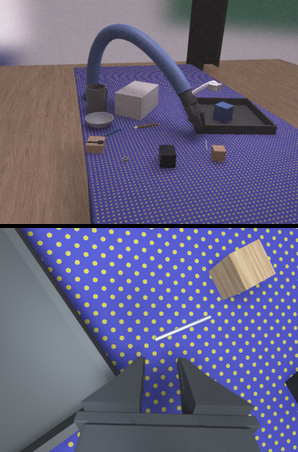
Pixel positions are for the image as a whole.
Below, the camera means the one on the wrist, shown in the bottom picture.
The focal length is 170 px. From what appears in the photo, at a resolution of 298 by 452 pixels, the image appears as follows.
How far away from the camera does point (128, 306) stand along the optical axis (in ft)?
0.580

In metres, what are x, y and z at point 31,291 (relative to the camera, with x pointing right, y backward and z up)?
(-0.112, -0.159, 0.046)

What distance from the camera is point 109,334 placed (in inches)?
6.80

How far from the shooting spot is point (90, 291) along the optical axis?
171 mm

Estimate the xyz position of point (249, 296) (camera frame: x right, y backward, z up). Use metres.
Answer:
(0.120, -0.200, 0.052)

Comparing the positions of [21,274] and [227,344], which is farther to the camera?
[227,344]

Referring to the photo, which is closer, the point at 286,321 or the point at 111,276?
the point at 111,276

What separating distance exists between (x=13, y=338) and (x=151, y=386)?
14.0 cm

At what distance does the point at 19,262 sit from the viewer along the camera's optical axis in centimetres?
15.8

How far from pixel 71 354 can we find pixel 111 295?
0.071 meters

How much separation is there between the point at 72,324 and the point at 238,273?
15.6 cm

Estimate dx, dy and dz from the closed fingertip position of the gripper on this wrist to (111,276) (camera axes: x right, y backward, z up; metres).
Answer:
(-0.050, -0.039, 0.082)

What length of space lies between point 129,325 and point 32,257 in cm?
9.7

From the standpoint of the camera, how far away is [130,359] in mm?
175

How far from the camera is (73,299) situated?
0.168 meters

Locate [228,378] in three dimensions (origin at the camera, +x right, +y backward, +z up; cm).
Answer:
(9.2, -19.3, -4.5)

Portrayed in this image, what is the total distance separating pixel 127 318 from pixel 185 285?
0.075 m

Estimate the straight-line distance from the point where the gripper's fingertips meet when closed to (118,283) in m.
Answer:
0.095

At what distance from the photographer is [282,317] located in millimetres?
207

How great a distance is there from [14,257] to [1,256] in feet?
0.034

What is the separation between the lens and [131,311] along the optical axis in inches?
6.97

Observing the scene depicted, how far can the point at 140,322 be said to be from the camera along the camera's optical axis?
17.8 centimetres

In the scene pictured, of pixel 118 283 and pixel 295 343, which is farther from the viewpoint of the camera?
pixel 295 343

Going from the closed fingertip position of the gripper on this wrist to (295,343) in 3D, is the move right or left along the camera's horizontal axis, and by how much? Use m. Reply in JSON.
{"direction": "right", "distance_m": 0.173}
